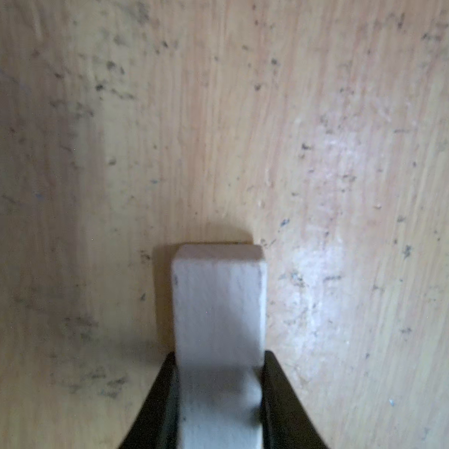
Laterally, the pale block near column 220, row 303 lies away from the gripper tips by 0.001 meters right.
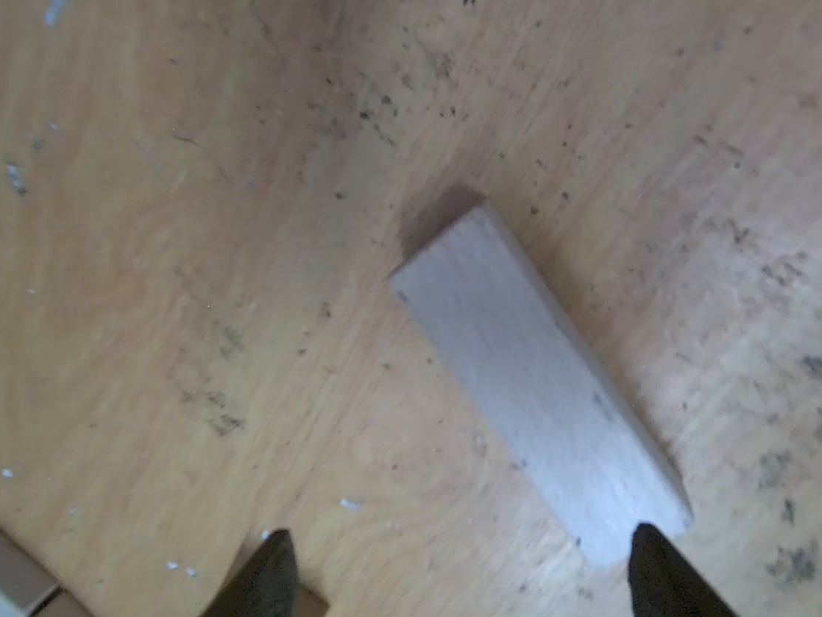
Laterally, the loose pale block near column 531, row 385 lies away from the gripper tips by 0.018 meters right.
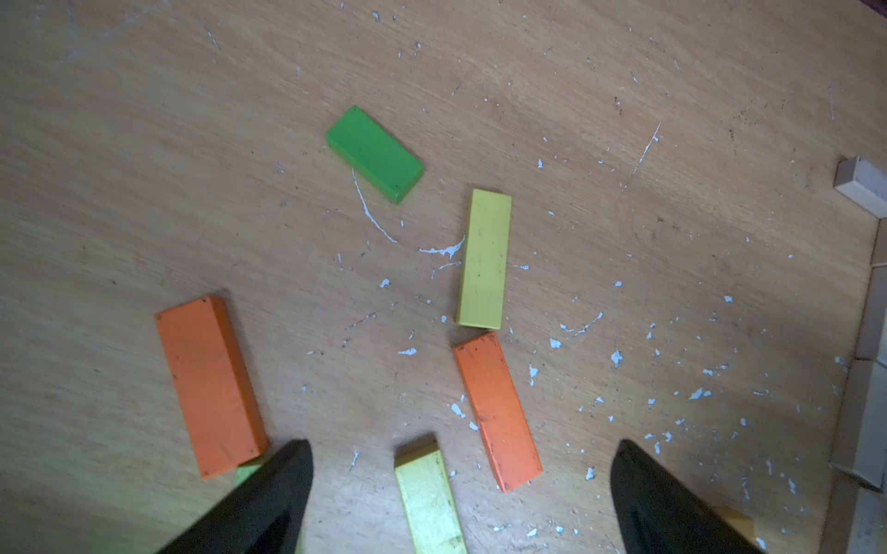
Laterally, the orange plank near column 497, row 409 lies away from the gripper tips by 0.027 meters right.
